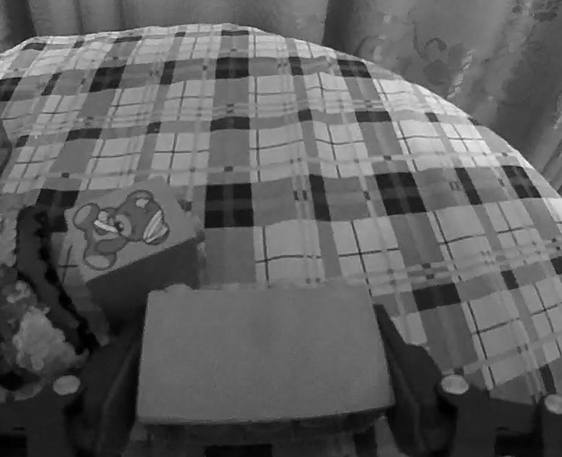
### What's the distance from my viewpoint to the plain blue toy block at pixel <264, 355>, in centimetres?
9.0

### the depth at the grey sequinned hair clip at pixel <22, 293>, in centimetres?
9.6

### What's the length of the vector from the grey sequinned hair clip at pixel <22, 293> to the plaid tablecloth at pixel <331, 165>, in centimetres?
14.4

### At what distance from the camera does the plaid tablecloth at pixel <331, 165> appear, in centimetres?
17.8

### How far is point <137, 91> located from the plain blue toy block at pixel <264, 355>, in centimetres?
18.1

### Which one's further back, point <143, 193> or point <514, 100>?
point <514, 100>

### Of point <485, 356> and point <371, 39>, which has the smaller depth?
point <485, 356>

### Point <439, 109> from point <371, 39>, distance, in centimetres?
16.7

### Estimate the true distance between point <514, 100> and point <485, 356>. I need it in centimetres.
52.4

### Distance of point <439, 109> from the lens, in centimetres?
21.5

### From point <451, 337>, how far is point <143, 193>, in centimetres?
12.6

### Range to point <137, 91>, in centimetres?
20.3

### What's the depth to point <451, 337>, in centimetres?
13.0

